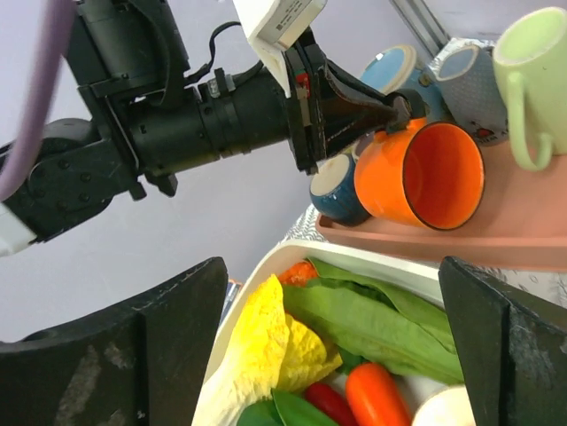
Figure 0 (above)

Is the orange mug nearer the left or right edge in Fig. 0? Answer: Right.
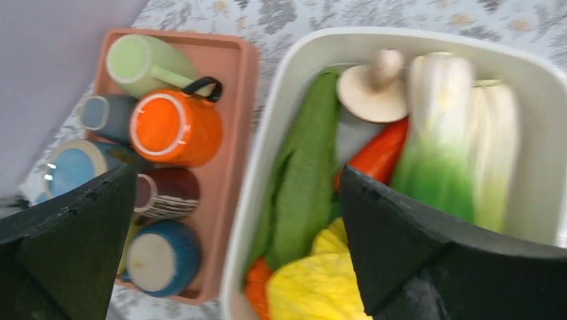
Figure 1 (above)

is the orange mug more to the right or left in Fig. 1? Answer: Left.
